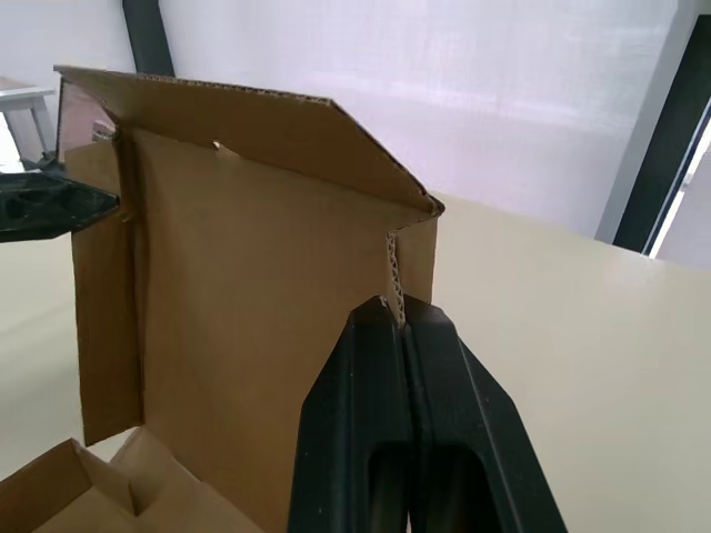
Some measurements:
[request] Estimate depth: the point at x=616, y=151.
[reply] Approximately 25.3 in.
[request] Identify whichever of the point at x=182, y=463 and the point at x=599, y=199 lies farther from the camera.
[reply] The point at x=599, y=199 sits farther back.
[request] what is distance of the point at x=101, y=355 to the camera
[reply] The camera is 8.8 in from the point at x=101, y=355.
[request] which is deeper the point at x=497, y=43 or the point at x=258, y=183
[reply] The point at x=497, y=43 is further.
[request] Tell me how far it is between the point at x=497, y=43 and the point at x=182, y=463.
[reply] That's roughly 27.5 in.
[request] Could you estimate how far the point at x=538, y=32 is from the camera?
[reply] 24.7 in or so.
